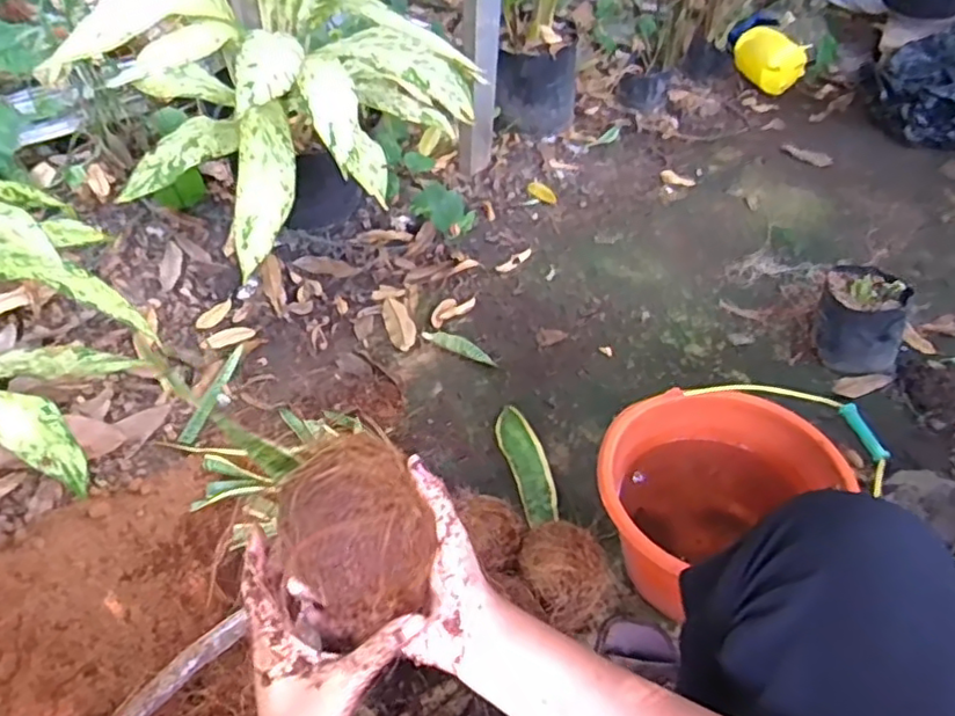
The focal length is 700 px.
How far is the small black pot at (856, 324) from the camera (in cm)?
116.5
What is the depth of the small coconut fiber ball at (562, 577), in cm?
87.5
